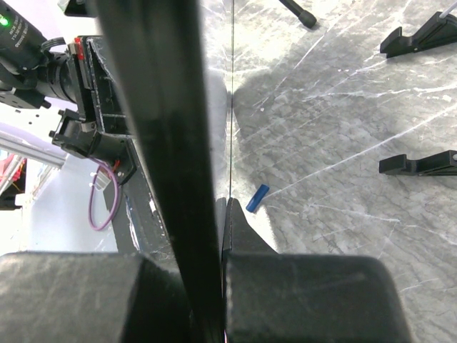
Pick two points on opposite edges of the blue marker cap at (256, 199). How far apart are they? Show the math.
Real span ~ 4.1 cm
Endpoints: (248, 211), (266, 185)
Span in the image = sqrt((266 - 248)**2 + (211 - 185)**2) = 32 px
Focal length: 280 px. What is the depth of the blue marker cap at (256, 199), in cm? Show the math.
Distance = focal length * real span / span in the image = 280 * 4.1 / 32 = 35.9 cm
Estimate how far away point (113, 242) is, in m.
0.556
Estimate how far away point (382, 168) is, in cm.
27.2
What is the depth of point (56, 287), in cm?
3.2
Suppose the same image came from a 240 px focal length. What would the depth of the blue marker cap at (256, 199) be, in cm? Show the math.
Distance = focal length * real span / span in the image = 240 * 4.1 / 32 = 30.7 cm
